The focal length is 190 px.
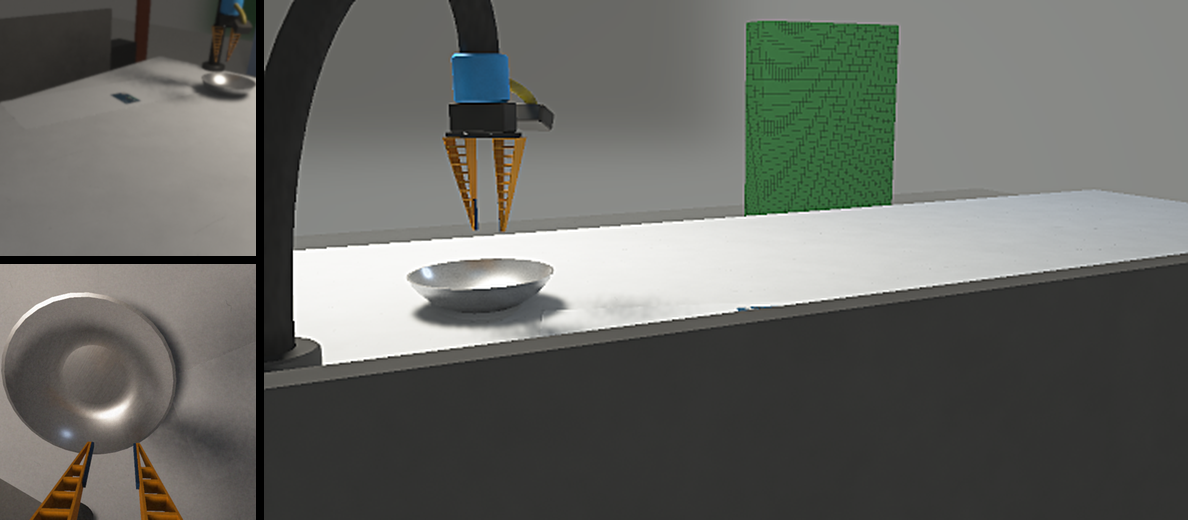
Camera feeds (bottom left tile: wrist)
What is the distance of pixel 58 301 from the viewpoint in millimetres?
152

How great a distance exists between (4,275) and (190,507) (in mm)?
427

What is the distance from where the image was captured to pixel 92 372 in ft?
0.712

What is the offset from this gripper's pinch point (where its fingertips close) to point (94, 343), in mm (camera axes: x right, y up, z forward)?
(-25, 95, 57)

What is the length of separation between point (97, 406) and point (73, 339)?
8.7cm

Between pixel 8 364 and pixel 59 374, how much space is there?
0.177ft

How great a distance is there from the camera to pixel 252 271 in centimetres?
18.3

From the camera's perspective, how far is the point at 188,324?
20.2cm

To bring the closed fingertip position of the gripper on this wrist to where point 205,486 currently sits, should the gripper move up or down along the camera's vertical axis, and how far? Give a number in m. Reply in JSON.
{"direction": "down", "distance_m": 0.115}

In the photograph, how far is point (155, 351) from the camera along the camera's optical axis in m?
0.186

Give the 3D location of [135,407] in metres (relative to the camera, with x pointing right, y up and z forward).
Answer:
(0.009, -0.019, 0.228)

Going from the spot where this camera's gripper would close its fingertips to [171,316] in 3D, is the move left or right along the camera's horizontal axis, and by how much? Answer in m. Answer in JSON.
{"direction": "right", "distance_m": 0.056}

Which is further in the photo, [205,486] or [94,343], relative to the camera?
[205,486]

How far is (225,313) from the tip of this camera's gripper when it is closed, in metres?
0.175

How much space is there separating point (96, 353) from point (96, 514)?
11.90 inches

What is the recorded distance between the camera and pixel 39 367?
7.98 inches

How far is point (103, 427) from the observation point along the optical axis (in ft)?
0.775

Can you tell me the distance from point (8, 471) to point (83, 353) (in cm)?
23.4

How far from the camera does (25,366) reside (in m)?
0.191

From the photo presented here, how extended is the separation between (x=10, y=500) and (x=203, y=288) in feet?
5.216

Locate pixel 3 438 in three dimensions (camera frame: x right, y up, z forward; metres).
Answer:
(-0.178, -0.067, 0.259)

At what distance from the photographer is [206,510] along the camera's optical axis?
341mm

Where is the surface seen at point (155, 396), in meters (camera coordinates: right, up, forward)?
(0.031, -0.005, 0.211)
